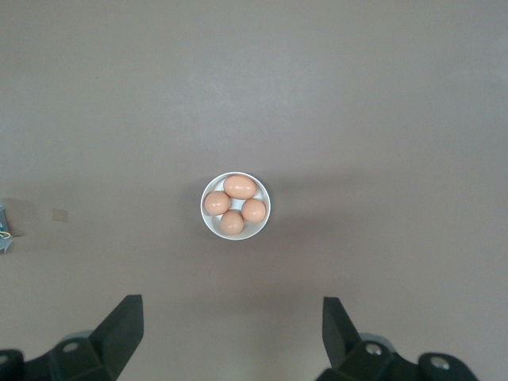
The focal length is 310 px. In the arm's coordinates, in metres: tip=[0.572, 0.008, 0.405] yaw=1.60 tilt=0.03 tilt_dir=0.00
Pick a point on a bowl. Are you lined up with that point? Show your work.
Bowl: at (251, 229)
Going straight down, the gripper lands at: (247, 194)
Gap right in the image ≈ 0.005 m
Gap up in the image ≈ -0.063 m
Image right, in the arm's axes = (cos(yaw), sin(yaw)) = (cos(1.60), sin(1.60)) = (-0.029, 1.000)
Image up, in the arm's axes = (-sin(yaw), cos(yaw)) = (-1.000, -0.029)
Move = gap right × image right + gap up × image up = 0.005 × (-0.029, 1.000) + (-0.063) × (-1.000, -0.029) = (0.063, 0.007) m
Goal = tip + move = (0.572, 0.008) + (0.063, 0.007) = (0.635, 0.015) m
Distance to move = √(0.063² + 0.007²) = 0.063 m
Lined up (within 0.02 m)? 0.063 ≥ 0.02, so no
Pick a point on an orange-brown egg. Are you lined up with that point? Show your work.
Orange-brown egg: at (252, 209)
Going straight down, the gripper lands at: (247, 194)
Gap right in the image ≈ 0.008 m
Gap up in the image ≈ -0.025 m
Image right, in the arm's axes = (cos(yaw), sin(yaw)) = (cos(1.60), sin(1.60)) = (-0.029, 1.000)
Image up, in the arm's axes = (-sin(yaw), cos(yaw)) = (-1.000, -0.029)
Move = gap right × image right + gap up × image up = 0.008 × (-0.029, 1.000) + (-0.025) × (-1.000, -0.029) = (0.025, 0.009) m
Goal = tip + move = (0.572, 0.008) + (0.025, 0.009) = (0.597, 0.017) m
Distance to move = √(0.025² + 0.009²) = 0.027 m
Lined up (within 0.02 m)? 0.027 ≥ 0.02, so no
